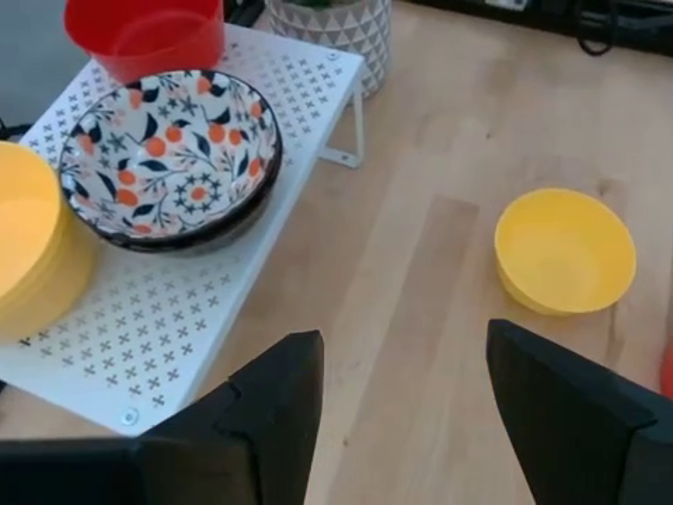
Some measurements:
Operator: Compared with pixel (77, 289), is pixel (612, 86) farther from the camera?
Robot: yes
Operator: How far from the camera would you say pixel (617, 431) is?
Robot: 5.8 cm
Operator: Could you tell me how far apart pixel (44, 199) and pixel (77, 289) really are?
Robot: 5.6 cm
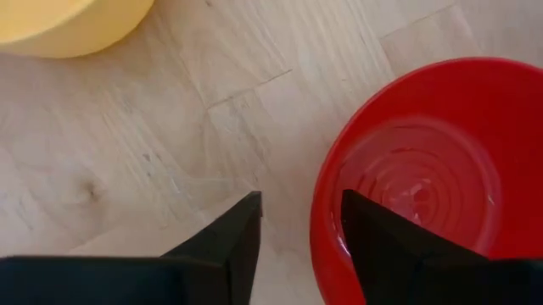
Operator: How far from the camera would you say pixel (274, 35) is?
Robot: 13.8 cm
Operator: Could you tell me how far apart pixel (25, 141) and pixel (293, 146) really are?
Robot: 13.1 cm
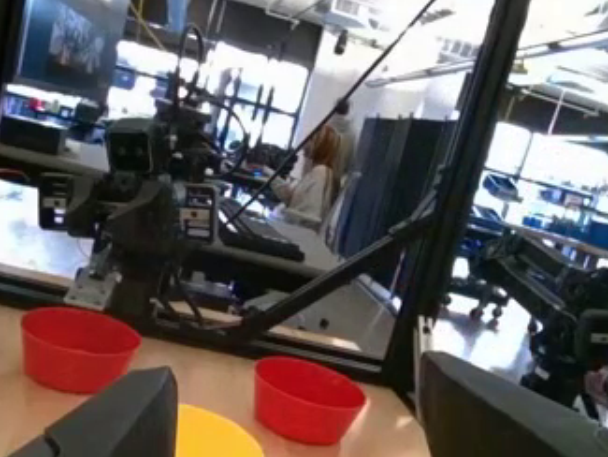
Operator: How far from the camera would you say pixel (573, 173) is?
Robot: 513.8 cm
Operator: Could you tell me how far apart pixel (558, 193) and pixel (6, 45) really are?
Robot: 468.0 cm
